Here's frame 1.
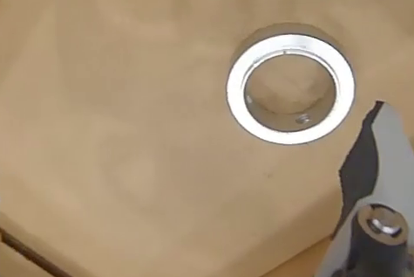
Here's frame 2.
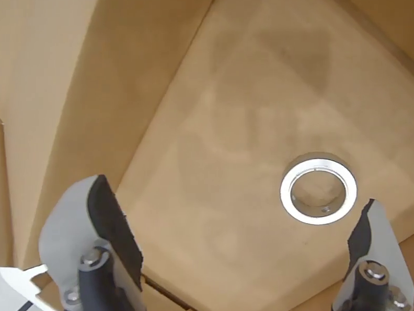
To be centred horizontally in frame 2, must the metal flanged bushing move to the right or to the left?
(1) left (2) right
(1) left
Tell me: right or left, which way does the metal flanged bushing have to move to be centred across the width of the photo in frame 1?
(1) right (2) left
(2) left
